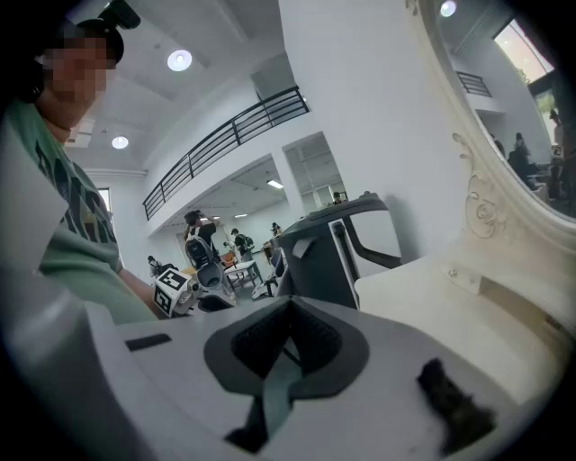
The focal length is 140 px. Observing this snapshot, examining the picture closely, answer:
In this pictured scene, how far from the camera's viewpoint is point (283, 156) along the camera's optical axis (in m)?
2.273

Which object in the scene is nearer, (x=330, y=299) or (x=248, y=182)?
(x=330, y=299)

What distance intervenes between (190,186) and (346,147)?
359.4cm

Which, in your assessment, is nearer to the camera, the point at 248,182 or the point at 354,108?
the point at 354,108

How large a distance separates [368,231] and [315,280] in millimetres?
381

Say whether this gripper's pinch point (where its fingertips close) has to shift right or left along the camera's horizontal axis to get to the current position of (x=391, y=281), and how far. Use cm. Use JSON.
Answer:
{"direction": "right", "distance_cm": 37.6}

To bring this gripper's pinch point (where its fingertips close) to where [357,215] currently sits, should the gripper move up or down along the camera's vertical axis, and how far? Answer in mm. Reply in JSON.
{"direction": "up", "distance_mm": 124}

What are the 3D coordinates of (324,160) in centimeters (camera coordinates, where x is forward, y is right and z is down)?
(349.8, 89.1, -191.8)

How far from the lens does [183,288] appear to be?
0.796 feet

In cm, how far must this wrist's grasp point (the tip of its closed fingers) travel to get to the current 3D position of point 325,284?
67.4

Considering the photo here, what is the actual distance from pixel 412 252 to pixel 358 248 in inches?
16.46

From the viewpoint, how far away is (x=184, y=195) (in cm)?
303.1

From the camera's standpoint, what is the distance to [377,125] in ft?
1.929

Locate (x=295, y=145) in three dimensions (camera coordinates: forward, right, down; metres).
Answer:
(2.294, 0.063, -1.565)

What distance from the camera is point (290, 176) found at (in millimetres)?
2313

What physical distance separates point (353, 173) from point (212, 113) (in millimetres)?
3842

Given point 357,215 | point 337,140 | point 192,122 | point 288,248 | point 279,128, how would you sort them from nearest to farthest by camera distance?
point 357,215 → point 288,248 → point 337,140 → point 279,128 → point 192,122

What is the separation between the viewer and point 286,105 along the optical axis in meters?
2.237

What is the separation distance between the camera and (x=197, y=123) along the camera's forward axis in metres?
2.731

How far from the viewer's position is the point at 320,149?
109.87 inches

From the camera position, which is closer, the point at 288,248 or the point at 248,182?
the point at 288,248

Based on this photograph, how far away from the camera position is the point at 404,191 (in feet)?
2.004

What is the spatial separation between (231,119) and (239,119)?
23.7cm

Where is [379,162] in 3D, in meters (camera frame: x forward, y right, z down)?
(0.775, 0.586, -0.454)

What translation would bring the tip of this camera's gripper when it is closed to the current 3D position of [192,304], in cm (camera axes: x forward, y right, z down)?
(13.2, -21.2, 11.1)

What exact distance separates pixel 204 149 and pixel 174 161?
1.270 m

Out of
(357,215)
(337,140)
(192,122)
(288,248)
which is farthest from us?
(192,122)
